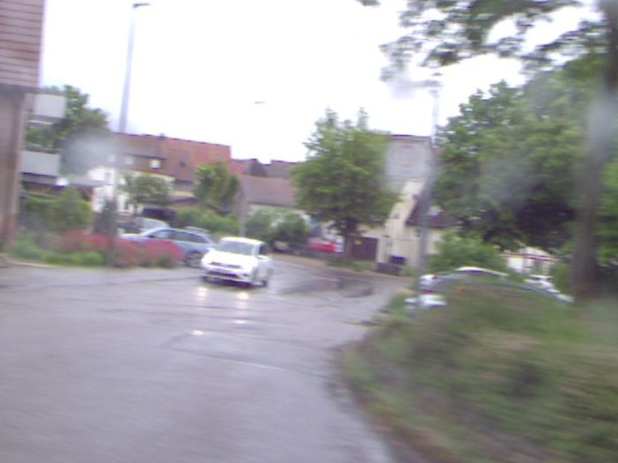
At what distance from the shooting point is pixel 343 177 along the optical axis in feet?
217

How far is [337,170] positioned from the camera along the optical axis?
65.5 meters

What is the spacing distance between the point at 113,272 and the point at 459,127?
34769 mm

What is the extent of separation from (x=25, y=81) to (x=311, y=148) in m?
39.8

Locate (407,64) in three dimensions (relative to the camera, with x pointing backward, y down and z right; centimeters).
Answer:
(-1353, -231, 142)

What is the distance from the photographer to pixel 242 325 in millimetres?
17556

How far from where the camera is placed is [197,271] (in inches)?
1429

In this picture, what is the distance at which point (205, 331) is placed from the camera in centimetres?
1560

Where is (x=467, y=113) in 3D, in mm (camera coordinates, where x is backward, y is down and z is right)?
(-60058, -7243, 10121)

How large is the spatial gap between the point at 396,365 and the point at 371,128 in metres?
57.6

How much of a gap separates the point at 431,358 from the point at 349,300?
24.8m

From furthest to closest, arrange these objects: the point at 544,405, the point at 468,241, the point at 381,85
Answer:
1. the point at 468,241
2. the point at 381,85
3. the point at 544,405

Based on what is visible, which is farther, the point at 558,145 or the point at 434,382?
the point at 558,145

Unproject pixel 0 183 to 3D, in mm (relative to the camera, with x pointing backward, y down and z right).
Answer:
(-29436, -1466, -9630)

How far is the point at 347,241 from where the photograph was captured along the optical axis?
6815cm

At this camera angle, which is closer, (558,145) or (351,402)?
(351,402)

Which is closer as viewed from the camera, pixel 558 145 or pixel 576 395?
pixel 576 395

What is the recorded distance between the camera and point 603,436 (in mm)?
5201

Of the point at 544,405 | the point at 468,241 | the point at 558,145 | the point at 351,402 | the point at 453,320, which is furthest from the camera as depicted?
the point at 468,241

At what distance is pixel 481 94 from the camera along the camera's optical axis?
196 feet

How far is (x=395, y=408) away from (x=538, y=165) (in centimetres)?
3339

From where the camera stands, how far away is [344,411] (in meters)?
8.82

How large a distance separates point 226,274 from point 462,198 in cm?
3184
